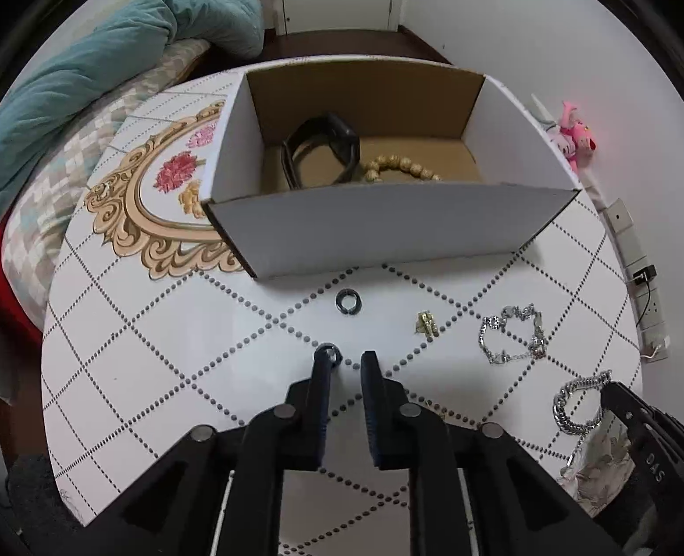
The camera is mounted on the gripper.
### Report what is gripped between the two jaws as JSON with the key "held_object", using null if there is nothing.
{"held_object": null}

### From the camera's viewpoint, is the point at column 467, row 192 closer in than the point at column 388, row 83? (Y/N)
Y

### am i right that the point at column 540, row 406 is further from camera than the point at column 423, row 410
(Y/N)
Y

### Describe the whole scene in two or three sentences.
An open white box with a brown interior sits on a white table decorated with dotted diagonal lines and a floral motif, and it holds a black band and a beaded bracelet. In front of it lie two small dark rings, a small gold-coloured item and two silver chains or bracelets, with an open black gripper reaching in from the bottom. A bed with a blue-green cover and checked bedding is at the left, and a power strip and a pink toy are at the right.

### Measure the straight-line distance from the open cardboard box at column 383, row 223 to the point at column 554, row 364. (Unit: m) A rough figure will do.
0.15 m

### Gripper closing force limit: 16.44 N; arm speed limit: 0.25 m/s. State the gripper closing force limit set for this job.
The gripper closing force limit is 16.44 N.

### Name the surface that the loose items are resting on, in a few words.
A white patterned tabletop

